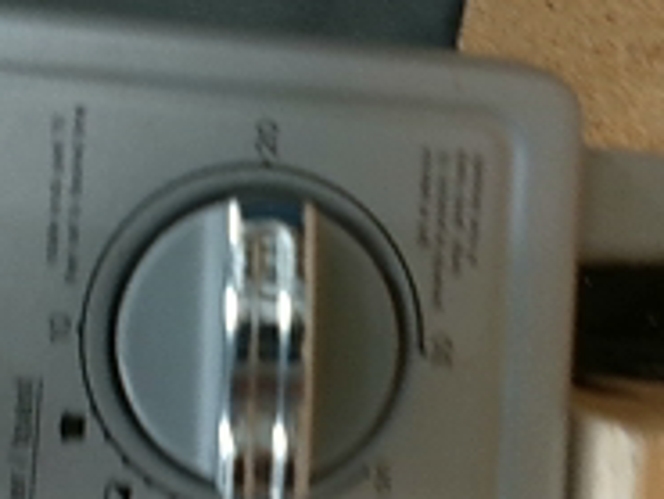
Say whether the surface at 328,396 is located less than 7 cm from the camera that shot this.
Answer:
no
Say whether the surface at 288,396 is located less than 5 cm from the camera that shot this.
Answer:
no
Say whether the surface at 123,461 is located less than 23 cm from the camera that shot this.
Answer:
yes
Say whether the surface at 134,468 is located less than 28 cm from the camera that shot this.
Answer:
yes
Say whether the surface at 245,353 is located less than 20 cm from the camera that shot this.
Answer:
yes
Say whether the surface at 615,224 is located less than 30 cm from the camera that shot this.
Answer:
yes
